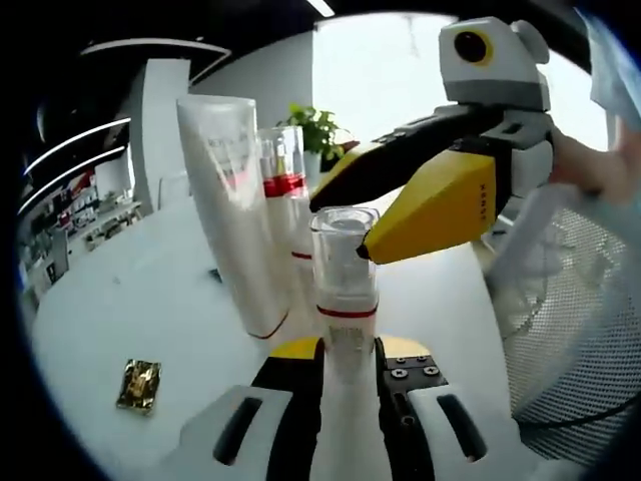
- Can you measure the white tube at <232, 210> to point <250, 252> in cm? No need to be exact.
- About 3 cm.
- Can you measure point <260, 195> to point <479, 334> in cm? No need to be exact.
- About 21 cm.
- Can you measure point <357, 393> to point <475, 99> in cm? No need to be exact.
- About 22 cm.
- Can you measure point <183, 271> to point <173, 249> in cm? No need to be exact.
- About 13 cm.
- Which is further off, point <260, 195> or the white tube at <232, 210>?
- Point <260, 195>.
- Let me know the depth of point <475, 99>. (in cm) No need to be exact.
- Close to 9 cm.
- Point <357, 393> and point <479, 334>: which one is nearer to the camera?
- I'd say point <357, 393>.
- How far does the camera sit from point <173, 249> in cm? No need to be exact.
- Point <173, 249> sits about 34 cm away.
